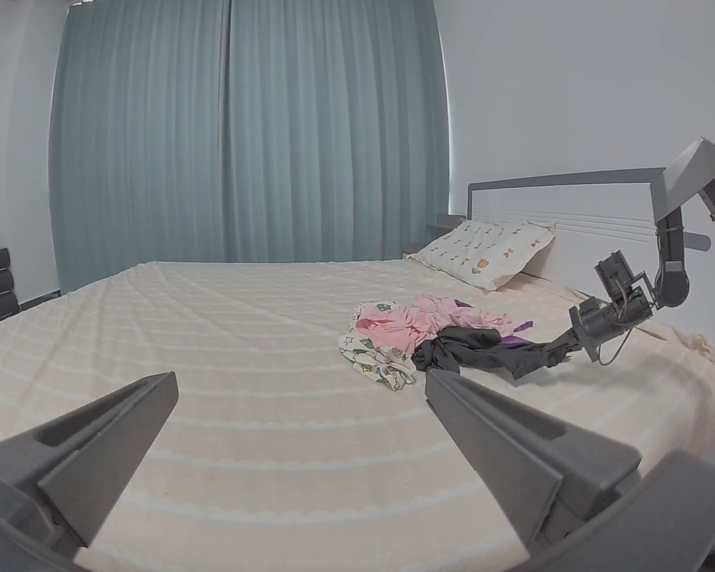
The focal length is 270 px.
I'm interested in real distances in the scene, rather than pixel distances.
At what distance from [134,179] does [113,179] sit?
21.1 cm

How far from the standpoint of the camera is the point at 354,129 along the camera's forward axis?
167.2 centimetres

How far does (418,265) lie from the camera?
1.43 meters

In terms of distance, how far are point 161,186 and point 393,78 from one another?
6.114ft

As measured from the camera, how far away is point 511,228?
115.2 cm

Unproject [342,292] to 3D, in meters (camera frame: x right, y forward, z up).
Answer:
(-0.055, 1.035, -0.023)

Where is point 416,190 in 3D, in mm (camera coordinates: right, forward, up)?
(441, 1904, 676)

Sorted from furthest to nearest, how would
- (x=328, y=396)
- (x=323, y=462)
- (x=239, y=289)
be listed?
(x=239, y=289), (x=328, y=396), (x=323, y=462)

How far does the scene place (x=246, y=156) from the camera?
1.58 meters

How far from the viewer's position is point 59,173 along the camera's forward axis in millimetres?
1267

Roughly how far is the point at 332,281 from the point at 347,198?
33.06 inches

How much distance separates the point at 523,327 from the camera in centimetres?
72.1

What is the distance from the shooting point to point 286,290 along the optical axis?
3.380ft

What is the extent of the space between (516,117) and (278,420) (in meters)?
1.54

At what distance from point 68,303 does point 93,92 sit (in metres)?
1.99

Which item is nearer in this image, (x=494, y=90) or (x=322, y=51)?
(x=494, y=90)

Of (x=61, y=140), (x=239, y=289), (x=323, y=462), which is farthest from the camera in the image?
(x=61, y=140)

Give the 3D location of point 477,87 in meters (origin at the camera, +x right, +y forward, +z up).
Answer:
(0.784, 1.345, 1.140)

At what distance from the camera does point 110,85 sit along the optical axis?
1176 millimetres

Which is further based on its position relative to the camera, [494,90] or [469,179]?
[469,179]

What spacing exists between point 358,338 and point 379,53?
1.98 meters

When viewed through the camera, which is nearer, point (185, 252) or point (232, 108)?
point (232, 108)

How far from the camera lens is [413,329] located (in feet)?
2.05
